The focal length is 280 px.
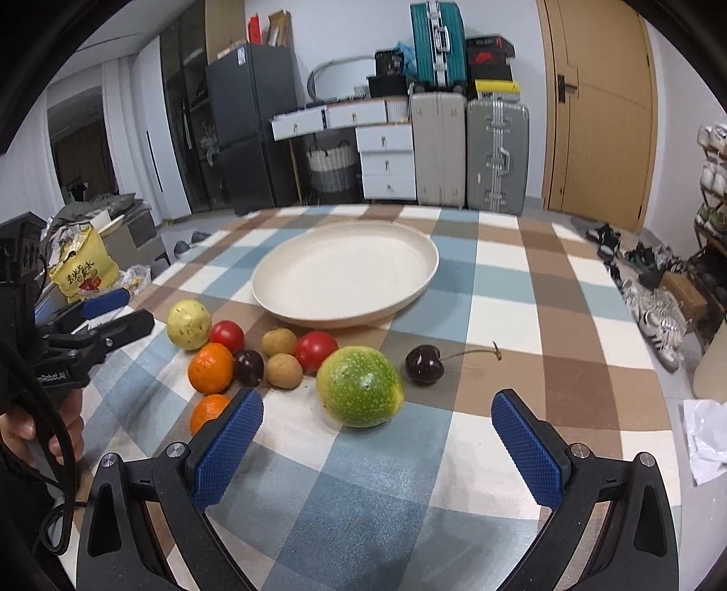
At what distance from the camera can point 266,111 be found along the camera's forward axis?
2067mm

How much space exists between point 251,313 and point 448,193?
1.990 metres

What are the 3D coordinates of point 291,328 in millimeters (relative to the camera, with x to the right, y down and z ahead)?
(-90, 15, 285)

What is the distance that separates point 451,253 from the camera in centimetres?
38.3

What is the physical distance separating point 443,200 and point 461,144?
48.2 cm

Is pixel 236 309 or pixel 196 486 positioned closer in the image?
pixel 196 486

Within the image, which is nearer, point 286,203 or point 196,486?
point 196,486

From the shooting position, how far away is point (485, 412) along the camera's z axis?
0.630 feet

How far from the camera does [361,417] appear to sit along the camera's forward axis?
0.165 meters

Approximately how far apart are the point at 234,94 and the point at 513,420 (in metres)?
3.248

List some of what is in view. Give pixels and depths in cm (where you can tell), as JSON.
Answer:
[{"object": "yellow guava", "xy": [189, 324], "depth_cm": 23.9}, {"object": "yellow snack bag", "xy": [82, 268]}, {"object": "green-yellow fruit", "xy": [360, 386], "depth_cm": 16.3}, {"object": "empty cream plate", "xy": [346, 272], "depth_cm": 35.8}]

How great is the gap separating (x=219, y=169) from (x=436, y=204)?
8.776 ft

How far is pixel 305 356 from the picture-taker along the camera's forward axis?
0.223m

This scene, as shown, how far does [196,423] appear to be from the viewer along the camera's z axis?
6.18 inches

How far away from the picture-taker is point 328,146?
2538 millimetres

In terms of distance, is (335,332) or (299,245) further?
(299,245)

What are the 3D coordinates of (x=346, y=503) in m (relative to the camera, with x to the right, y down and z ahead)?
(-0.019, 0.122, 0.150)

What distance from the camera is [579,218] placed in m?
2.264
